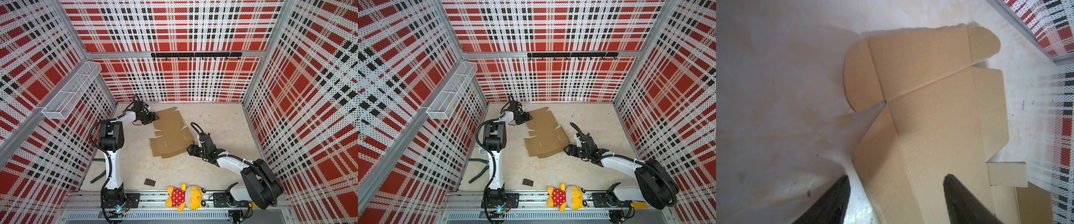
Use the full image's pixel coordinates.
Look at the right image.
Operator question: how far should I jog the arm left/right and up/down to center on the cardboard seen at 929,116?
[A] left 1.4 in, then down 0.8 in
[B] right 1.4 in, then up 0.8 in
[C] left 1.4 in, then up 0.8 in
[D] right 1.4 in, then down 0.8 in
[B] right 1.4 in, then up 0.8 in

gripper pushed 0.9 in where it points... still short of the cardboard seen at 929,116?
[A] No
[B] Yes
[B] Yes

